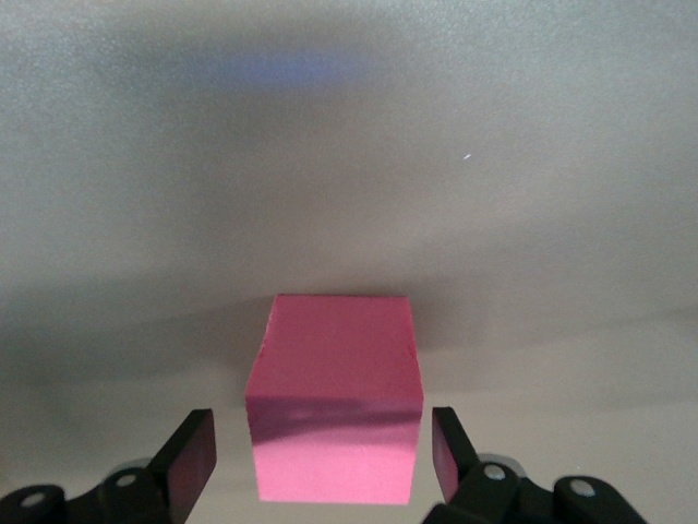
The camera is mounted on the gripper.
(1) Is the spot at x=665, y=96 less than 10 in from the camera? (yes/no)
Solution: yes
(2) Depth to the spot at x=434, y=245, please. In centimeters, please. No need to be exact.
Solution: 17 cm
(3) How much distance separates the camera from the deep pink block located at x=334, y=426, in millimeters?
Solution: 142 mm
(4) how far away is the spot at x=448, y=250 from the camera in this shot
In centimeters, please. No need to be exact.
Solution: 18 cm
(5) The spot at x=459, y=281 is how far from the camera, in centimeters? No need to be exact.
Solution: 18 cm
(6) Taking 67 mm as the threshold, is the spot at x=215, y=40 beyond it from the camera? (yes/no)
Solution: yes
